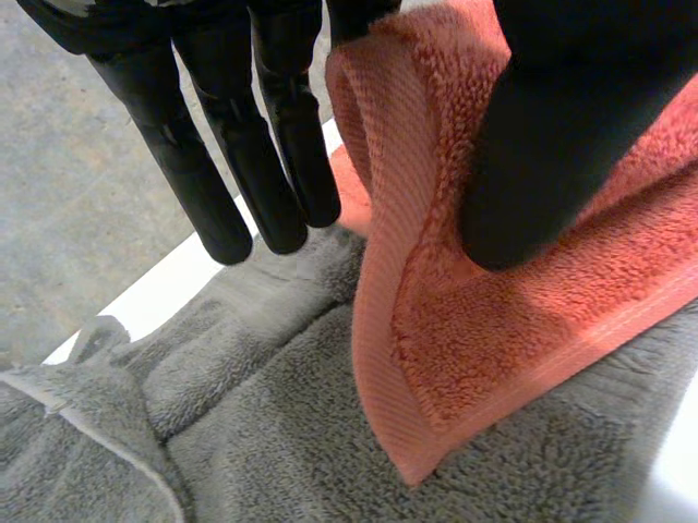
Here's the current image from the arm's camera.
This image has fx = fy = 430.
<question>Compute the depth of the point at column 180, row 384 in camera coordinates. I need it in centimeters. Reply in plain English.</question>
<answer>The range from the camera to the point at column 180, row 384 is 20.8 centimeters.</answer>
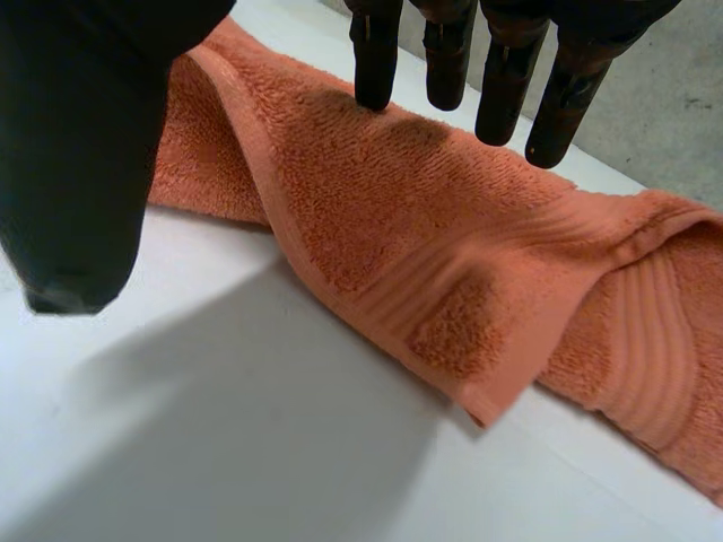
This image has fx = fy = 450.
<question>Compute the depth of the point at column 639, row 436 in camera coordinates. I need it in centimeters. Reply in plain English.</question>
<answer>The range from the camera to the point at column 639, row 436 is 18.3 centimeters.</answer>
